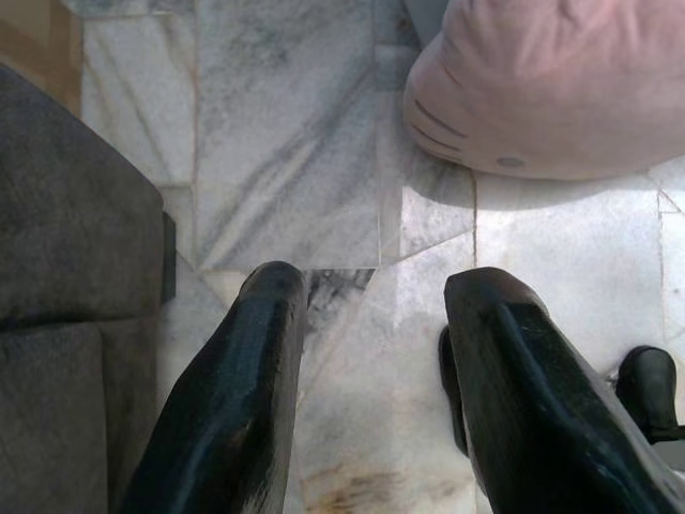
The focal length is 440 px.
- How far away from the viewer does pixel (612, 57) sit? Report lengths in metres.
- 0.35 metres
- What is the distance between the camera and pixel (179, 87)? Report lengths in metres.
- 0.70 metres
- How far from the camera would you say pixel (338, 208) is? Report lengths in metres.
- 0.66 metres
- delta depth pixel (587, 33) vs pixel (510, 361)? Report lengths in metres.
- 0.27 metres
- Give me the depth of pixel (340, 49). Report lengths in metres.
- 0.68 metres
